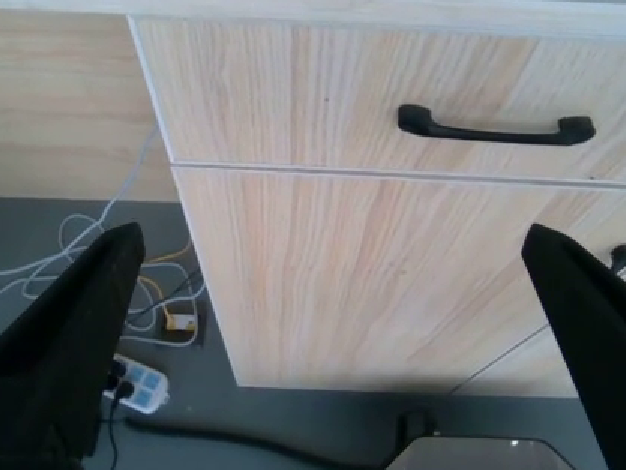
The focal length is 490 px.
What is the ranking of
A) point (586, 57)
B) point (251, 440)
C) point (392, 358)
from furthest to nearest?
point (251, 440), point (392, 358), point (586, 57)

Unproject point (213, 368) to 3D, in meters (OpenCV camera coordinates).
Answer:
(-0.199, 0.269, 0.986)

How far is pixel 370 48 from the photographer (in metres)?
0.286

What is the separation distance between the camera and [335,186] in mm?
396

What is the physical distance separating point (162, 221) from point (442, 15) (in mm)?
950

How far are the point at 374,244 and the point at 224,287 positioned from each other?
0.606ft

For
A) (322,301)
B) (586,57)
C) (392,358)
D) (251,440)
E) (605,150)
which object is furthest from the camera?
(251,440)

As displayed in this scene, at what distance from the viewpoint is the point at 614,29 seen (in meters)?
0.277

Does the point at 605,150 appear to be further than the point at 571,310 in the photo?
Yes

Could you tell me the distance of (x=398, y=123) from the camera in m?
0.324

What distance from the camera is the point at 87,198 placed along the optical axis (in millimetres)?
1140

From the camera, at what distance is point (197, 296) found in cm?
104.9

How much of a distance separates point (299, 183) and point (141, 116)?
0.646m

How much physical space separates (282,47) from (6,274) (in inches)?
39.39

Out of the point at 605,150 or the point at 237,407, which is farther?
the point at 237,407

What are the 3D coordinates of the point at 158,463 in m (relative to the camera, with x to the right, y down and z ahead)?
(-0.285, 0.422, 0.895)

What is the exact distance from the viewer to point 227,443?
0.920 m

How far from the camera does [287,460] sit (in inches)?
36.04

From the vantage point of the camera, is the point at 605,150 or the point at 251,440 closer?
the point at 605,150

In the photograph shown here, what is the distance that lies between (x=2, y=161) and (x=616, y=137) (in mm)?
1099

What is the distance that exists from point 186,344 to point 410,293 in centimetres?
59.2

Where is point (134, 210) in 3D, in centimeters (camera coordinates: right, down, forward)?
(-40.8, -5.4, 113.3)

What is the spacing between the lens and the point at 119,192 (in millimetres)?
1116
